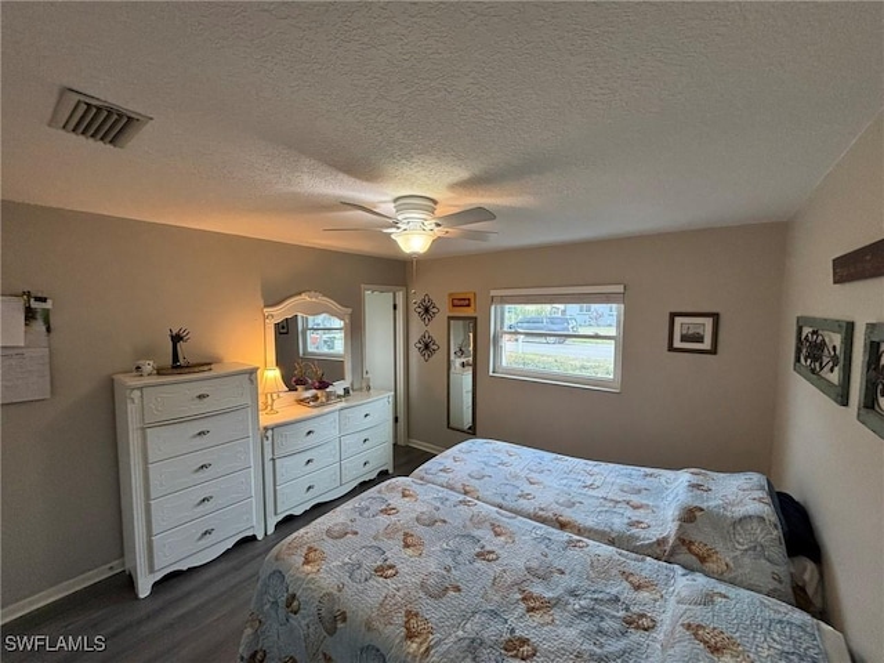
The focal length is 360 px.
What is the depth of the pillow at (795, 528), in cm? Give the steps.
Edge pixels: (776, 491), (819, 564)
Real size ≈ 36.4 cm
Size in the image = √((819 - 776)² + (564 - 491)²) = 85 px
Depth = focal length · real size / size in the image = 360 · 36.4 / 85 = 154.2 cm
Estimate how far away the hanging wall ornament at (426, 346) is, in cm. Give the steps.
Edge pixels: (419, 337), (433, 355)
Real size ≈ 28.7 cm
Size in the image = √((433 - 419)² + (355 - 337)²) = 23 px
Depth = focal length · real size / size in the image = 360 · 28.7 / 23 = 449.2 cm
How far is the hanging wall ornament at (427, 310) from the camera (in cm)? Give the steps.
Edge pixels: (418, 298), (433, 319)
Real size ≈ 31.9 cm
Size in the image = √((433 - 418)² + (319 - 298)²) = 26 px
Depth = focal length · real size / size in the image = 360 · 31.9 / 26 = 441.7 cm
